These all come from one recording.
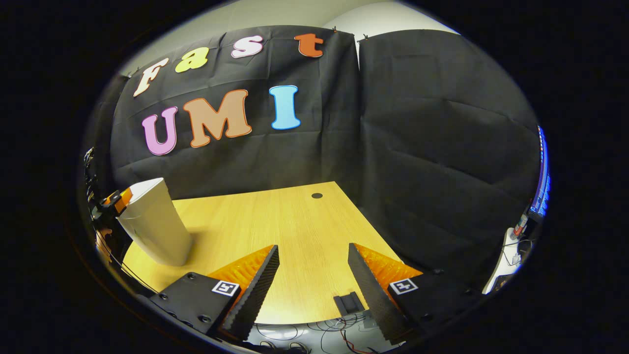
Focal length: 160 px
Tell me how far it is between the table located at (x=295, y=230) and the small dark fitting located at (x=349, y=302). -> The distance separating the table located at (x=295, y=230) and the small dark fitting located at (x=349, y=302) is roughly 33.7 centimetres.
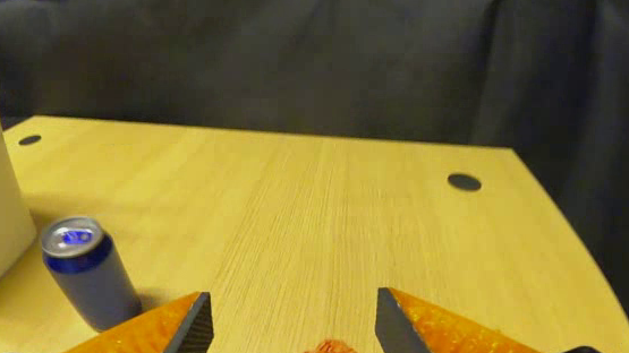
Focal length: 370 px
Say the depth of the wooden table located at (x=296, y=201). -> Measured from the camera, the wooden table located at (x=296, y=201) is 48.6 centimetres away.
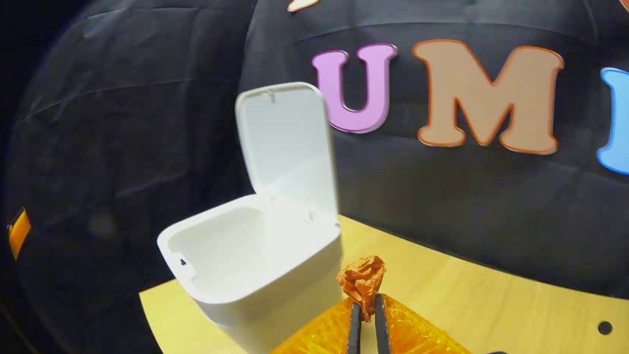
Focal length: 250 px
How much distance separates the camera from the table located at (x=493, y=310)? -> The depth at the table located at (x=493, y=310) is 34.7 centimetres.
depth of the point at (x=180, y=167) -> The photo places the point at (x=180, y=167) at a depth of 104.4 centimetres.
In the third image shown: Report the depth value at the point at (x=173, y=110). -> The photo places the point at (x=173, y=110) at a depth of 96.4 centimetres.
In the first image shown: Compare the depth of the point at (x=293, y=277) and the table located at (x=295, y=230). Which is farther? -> Measured from the camera, the farther of the point at (x=293, y=277) and the table located at (x=295, y=230) is the table located at (x=295, y=230).
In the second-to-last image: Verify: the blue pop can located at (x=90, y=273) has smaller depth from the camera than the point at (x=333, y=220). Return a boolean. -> true
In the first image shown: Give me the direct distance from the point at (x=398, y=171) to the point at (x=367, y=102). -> The distance of the point at (x=398, y=171) from the point at (x=367, y=102) is about 52.7 centimetres.
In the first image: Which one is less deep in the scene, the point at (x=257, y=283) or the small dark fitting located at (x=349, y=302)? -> The nearer to the camera, of the point at (x=257, y=283) and the small dark fitting located at (x=349, y=302), is the point at (x=257, y=283).
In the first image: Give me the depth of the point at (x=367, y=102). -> Judging by eye, the point at (x=367, y=102) is 81.6 centimetres from the camera.
